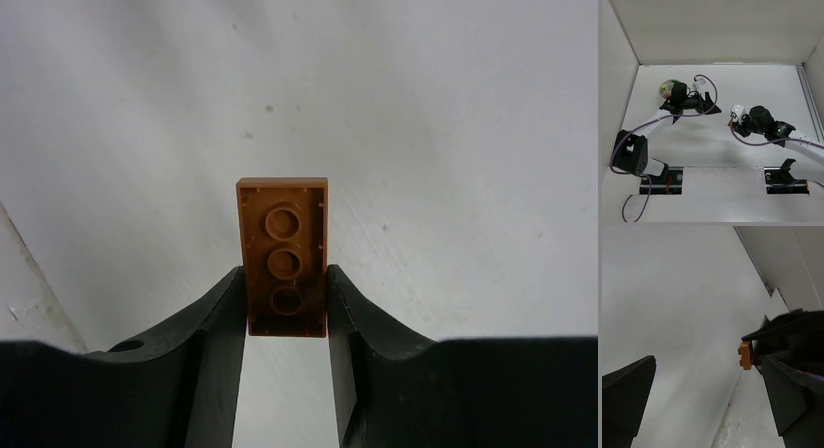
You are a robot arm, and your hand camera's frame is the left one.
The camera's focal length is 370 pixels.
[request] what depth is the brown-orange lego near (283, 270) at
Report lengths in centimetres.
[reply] Somewhere near 13.7 centimetres.
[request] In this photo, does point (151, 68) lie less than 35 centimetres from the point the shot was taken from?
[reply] Yes
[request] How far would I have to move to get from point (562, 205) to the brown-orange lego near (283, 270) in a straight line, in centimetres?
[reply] Just about 28.1 centimetres.
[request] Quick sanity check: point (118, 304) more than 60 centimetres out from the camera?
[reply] No
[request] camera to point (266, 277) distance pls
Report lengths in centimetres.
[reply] 13.8 centimetres or so.
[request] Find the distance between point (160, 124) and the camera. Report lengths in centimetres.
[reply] I'd say 27.8 centimetres.
